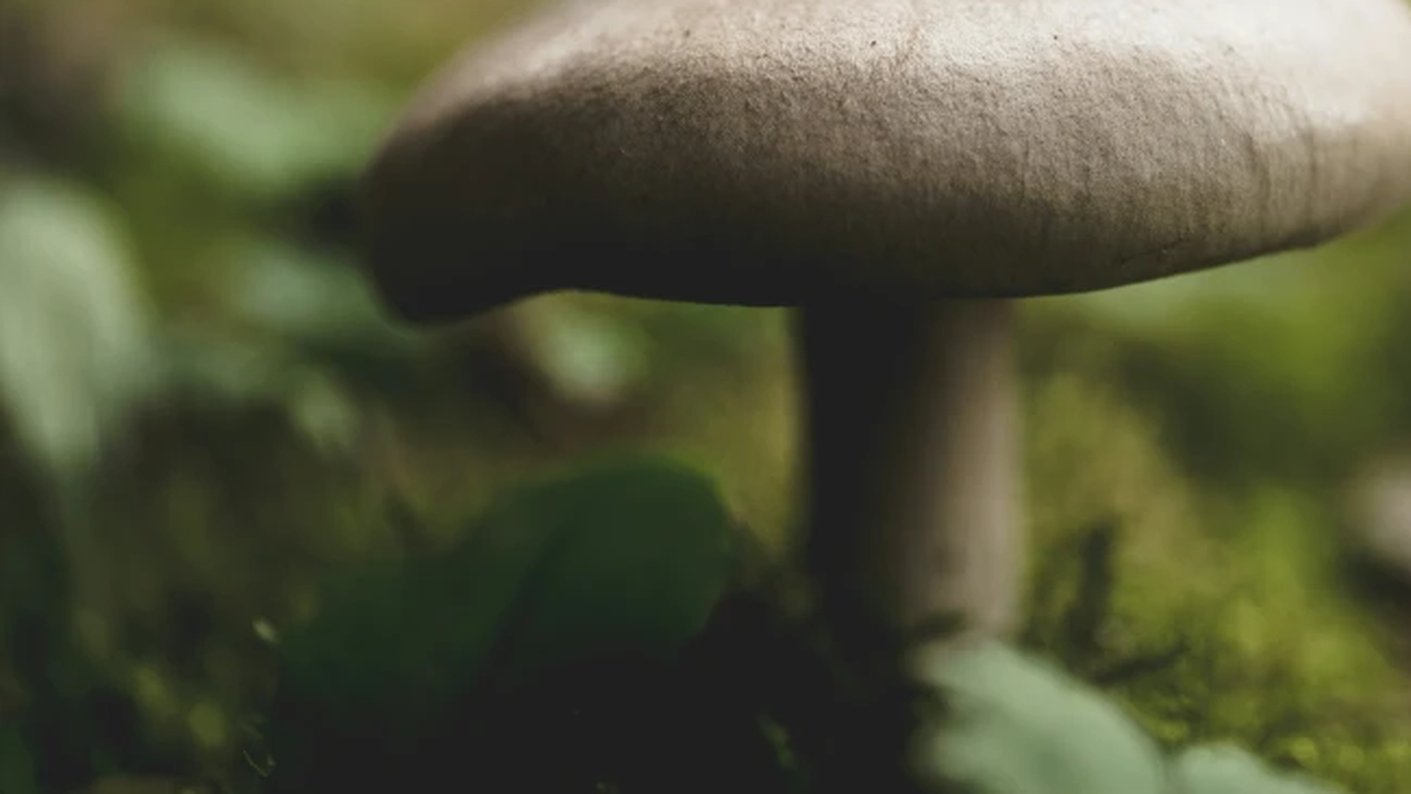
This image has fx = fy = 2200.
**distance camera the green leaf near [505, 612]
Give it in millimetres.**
Depth: 152 millimetres.

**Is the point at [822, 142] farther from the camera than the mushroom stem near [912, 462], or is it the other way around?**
The mushroom stem near [912, 462], I'd say.

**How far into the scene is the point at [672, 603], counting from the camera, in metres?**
The camera is 0.154 metres from the point at [672, 603].

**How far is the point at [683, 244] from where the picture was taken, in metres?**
0.148 metres or so.

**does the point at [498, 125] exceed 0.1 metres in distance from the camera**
yes

